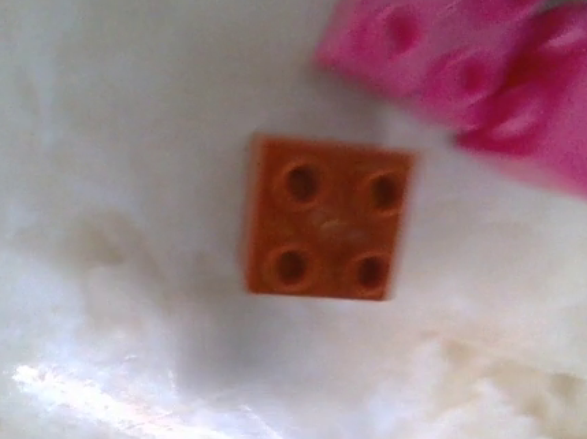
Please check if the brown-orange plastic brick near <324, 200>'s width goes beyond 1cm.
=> yes
